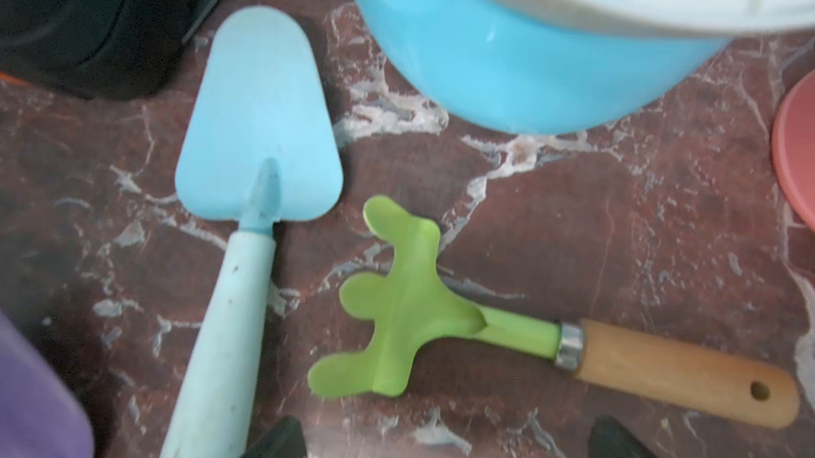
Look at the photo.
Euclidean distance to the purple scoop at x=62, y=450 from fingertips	16.4 centimeters
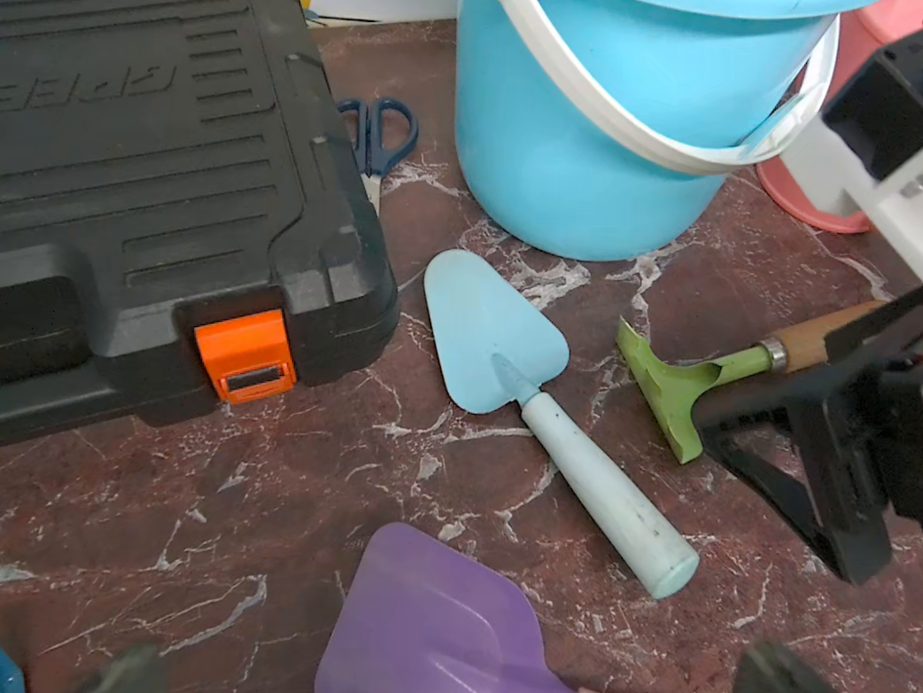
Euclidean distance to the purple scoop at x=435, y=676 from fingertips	17.0 centimeters
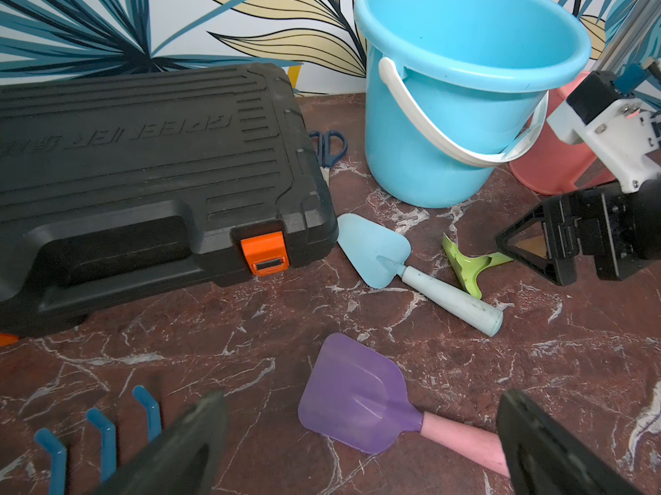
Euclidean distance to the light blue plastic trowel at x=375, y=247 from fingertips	24.0 centimeters
